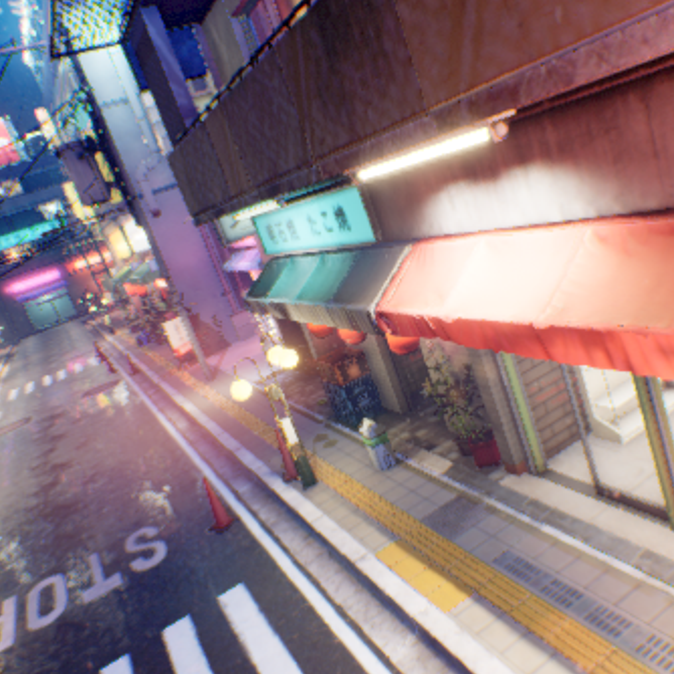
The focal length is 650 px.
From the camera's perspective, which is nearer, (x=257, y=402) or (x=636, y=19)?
(x=636, y=19)

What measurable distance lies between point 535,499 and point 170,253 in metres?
17.6

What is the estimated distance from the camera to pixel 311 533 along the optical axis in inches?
351

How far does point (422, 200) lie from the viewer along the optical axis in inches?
262

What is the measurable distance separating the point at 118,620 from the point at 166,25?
8815 millimetres

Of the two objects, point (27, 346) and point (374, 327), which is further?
point (27, 346)

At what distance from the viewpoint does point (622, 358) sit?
4.00 m

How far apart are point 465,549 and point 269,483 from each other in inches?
171

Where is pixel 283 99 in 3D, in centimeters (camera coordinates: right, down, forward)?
(-48, -221, 601)

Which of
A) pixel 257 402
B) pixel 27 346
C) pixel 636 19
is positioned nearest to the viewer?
pixel 636 19

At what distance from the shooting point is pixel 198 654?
7362mm

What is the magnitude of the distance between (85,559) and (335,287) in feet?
20.7

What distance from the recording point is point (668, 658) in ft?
15.7

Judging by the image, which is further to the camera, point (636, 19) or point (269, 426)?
point (269, 426)

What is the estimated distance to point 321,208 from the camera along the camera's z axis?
881cm

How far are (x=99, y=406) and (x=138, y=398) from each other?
1.78 m

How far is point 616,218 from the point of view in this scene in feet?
14.9

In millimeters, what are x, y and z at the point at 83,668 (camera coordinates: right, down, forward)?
(-2968, 3920, 7940)

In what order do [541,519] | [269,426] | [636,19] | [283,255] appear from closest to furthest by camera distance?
[636,19]
[541,519]
[283,255]
[269,426]

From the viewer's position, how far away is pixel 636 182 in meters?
4.24

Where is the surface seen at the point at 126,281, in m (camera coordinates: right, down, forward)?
(-8.92, -2.39, 28.19)

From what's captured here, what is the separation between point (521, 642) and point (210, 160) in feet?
22.5

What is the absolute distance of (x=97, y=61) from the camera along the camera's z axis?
20936 mm
